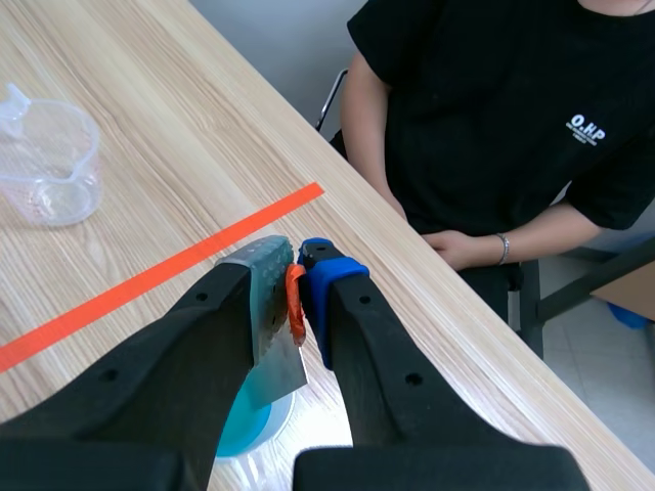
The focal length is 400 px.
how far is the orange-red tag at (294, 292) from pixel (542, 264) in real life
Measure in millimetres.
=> 1706
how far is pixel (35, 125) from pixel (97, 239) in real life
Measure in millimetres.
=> 115
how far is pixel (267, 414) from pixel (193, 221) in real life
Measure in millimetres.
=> 217
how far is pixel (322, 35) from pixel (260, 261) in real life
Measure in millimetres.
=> 875
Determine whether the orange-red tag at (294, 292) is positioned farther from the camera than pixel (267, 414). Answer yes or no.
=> No
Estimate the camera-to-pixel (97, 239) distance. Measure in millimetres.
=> 390
